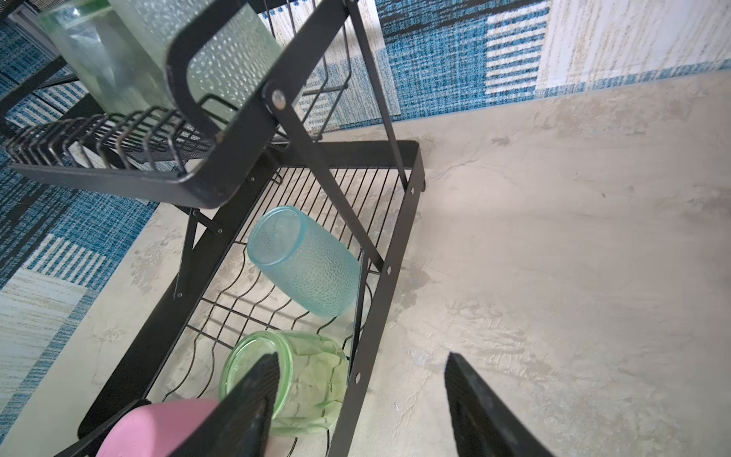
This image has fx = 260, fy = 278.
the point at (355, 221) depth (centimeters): 20
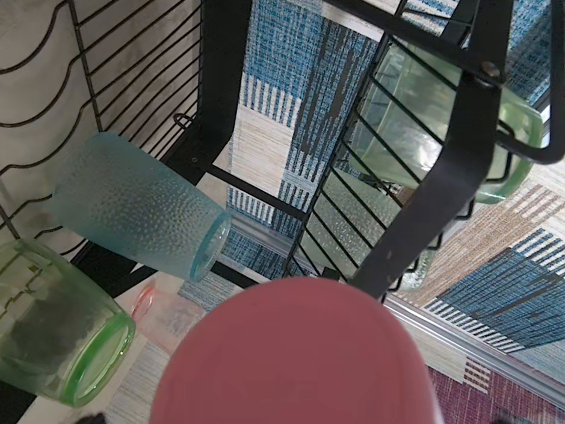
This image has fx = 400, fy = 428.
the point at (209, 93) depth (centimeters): 46
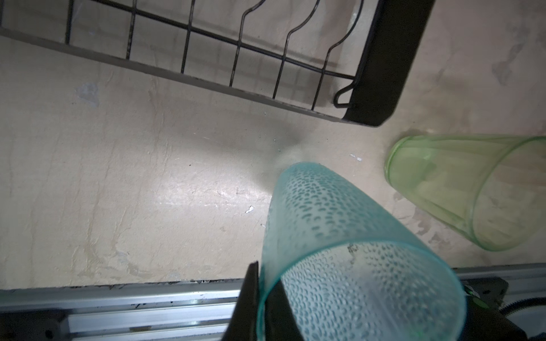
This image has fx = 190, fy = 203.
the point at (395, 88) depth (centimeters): 13
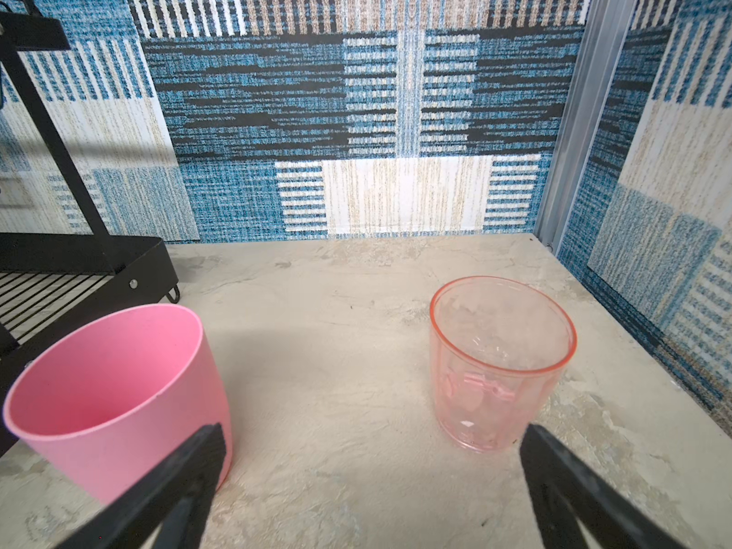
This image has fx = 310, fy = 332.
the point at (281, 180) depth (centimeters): 47
